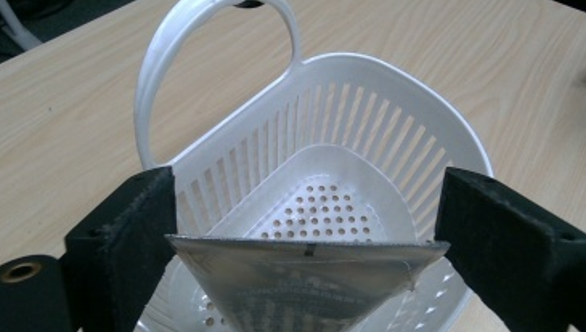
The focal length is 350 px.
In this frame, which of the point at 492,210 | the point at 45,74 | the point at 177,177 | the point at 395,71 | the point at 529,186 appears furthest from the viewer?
the point at 45,74

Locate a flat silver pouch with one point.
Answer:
(297, 291)

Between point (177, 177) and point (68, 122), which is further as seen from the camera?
point (68, 122)

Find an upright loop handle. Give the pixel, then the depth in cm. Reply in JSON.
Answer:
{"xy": [209, 2], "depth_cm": 10.8}

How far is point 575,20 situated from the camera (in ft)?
1.333

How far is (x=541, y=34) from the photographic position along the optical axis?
15.27 inches

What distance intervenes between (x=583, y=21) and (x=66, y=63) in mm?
552

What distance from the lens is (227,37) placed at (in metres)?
0.350

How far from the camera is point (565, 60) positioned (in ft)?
1.195

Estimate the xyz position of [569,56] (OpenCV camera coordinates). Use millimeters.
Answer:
(282, -112, 368)

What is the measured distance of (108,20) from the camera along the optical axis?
14.02 inches

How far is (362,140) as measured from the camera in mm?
221

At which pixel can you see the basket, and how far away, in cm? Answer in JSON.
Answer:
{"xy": [384, 74], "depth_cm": 18.4}

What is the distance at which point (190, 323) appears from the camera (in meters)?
0.192

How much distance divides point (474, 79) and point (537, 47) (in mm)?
100

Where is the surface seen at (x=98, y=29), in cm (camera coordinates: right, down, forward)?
(-20.0, -14.0, 34.6)

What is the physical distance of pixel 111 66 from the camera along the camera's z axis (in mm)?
316

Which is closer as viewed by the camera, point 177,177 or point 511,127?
point 177,177

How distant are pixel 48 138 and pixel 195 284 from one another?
17.5 centimetres
